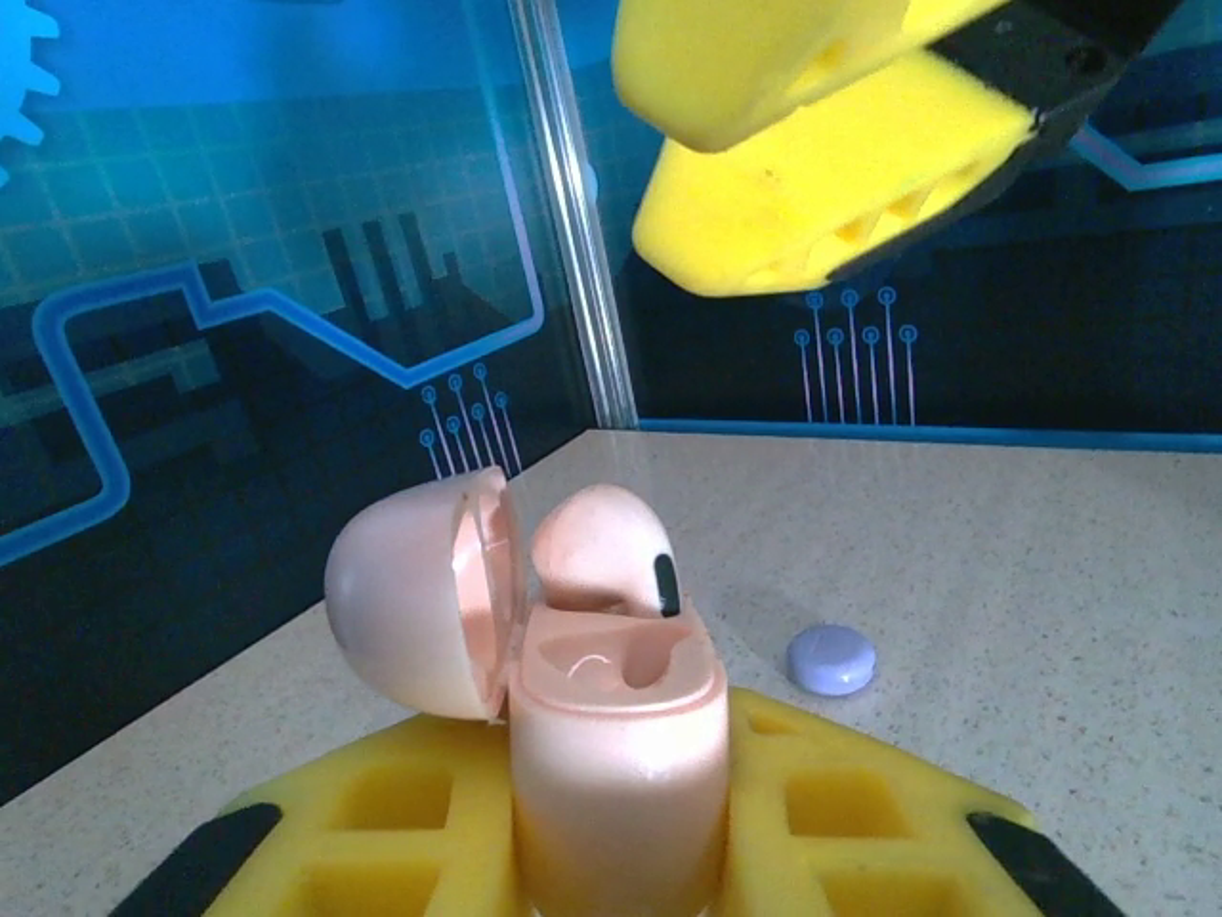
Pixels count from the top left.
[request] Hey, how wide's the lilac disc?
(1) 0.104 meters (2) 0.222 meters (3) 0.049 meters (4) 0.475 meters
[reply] (3)
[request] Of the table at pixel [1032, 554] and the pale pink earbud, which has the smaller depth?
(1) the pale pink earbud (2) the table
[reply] (1)
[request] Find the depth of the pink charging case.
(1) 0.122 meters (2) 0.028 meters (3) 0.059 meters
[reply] (3)
